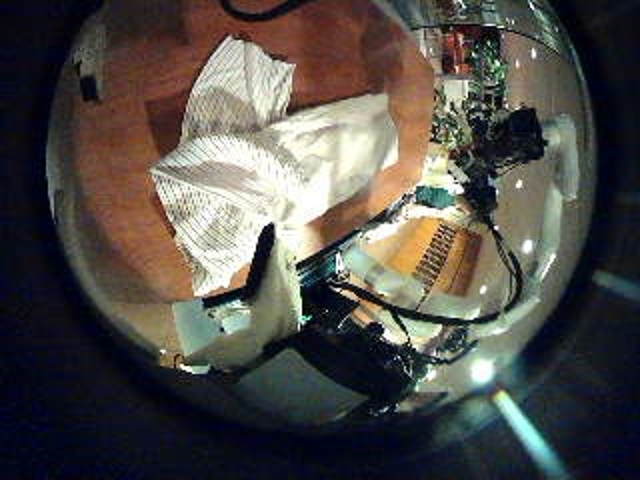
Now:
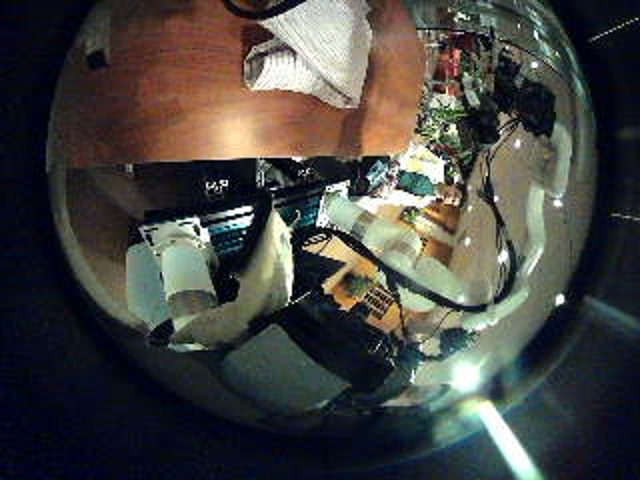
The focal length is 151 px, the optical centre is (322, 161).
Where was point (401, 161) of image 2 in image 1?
[418, 181]
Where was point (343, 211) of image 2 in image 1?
[356, 263]
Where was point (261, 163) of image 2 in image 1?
hidden
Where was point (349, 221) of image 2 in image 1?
[362, 272]
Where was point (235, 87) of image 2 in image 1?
hidden
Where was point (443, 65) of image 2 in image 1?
[448, 46]
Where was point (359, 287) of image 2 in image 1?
hidden
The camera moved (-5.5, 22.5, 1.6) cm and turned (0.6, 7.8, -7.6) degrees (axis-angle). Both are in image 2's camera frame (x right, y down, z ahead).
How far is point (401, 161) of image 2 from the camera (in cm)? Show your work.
In image 1: (418, 181)
Lens distortion: too large to triangulate
Estimated depth ≈ 110.0 cm
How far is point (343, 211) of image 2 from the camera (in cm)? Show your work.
In image 1: (356, 263)
Lens distortion: too large to triangulate
Estimated depth ≈ 45.6 cm
